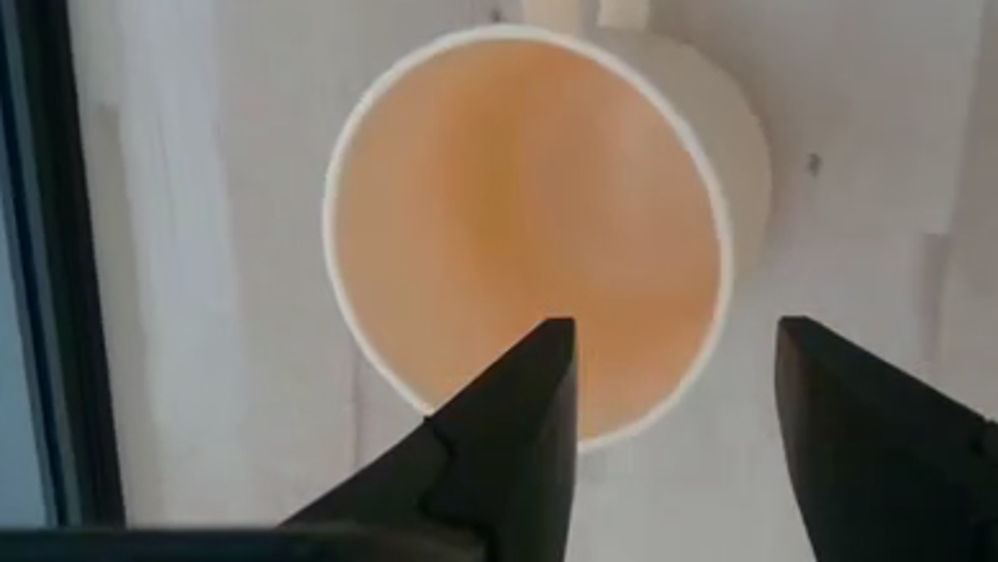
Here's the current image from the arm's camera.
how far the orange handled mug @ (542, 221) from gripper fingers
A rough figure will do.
153 millimeters
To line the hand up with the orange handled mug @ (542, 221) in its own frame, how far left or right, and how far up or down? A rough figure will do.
left by 30 millimeters; down by 34 millimeters
